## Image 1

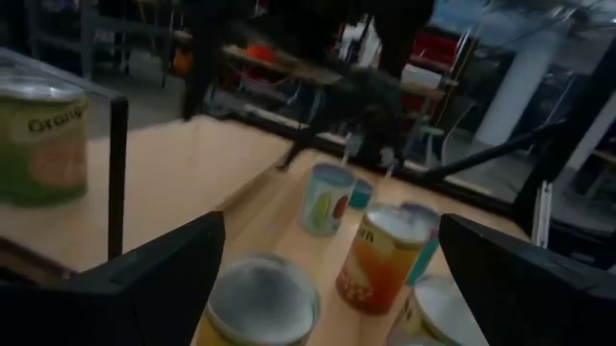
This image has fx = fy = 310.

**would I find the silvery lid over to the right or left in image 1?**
left

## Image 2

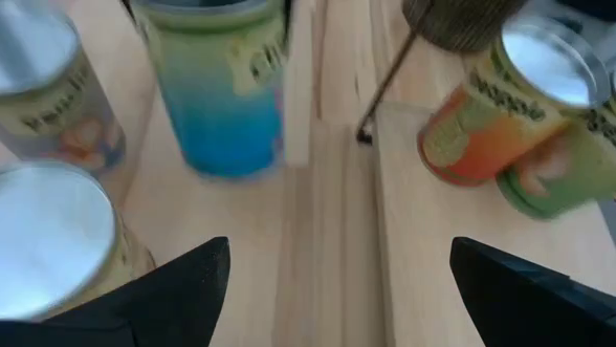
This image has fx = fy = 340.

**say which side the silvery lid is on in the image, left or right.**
right

